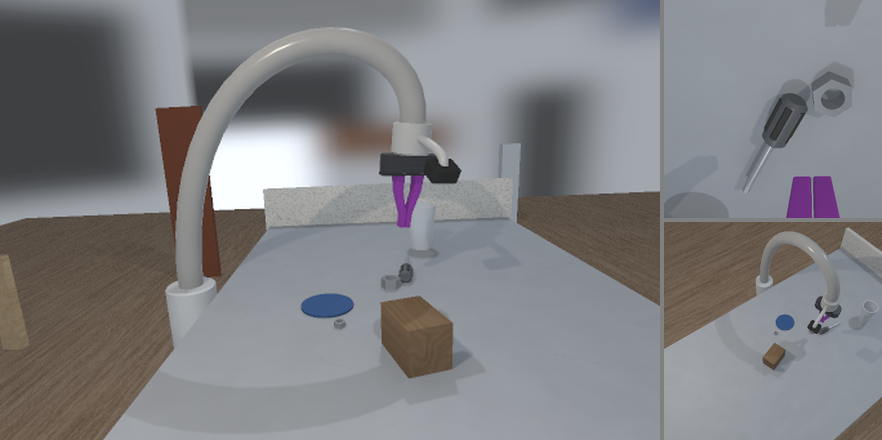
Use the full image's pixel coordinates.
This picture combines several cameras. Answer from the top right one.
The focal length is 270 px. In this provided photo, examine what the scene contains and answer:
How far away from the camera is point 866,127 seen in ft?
0.822

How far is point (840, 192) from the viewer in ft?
0.978

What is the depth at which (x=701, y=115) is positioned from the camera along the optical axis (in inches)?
9.89

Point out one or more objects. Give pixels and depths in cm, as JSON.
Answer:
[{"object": "nut", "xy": [834, 103], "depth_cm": 22.9}, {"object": "screwdriver", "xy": [778, 130], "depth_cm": 22.5}]

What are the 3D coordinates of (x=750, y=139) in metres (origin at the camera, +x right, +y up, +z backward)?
(-0.021, -0.029, -0.264)

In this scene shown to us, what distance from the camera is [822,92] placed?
0.214m

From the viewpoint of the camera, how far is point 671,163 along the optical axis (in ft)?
0.925

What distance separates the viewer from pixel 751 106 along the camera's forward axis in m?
0.244

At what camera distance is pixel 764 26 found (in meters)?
0.205

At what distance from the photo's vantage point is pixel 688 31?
21.1 cm
